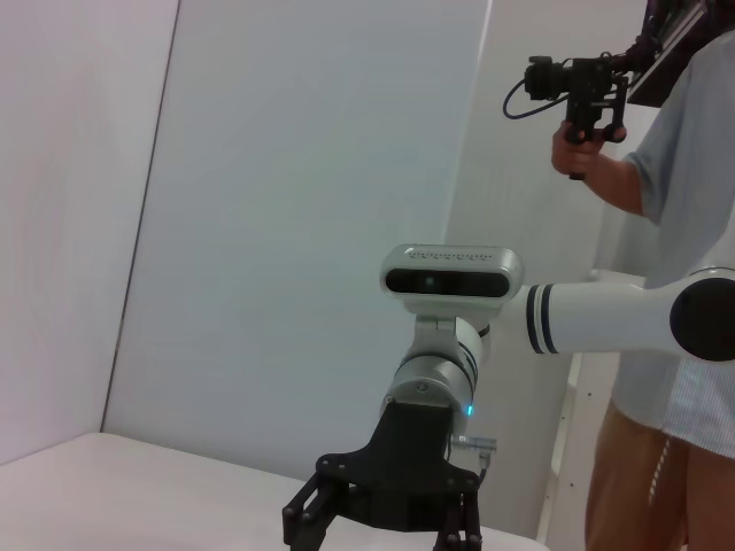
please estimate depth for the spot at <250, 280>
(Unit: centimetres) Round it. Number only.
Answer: 91
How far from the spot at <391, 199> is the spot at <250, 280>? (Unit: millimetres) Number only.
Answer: 210
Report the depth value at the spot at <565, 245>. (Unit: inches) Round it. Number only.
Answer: 77
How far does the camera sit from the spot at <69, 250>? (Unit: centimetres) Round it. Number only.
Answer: 77
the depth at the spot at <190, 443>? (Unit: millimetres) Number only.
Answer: 898
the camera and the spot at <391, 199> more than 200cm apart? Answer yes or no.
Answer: No.
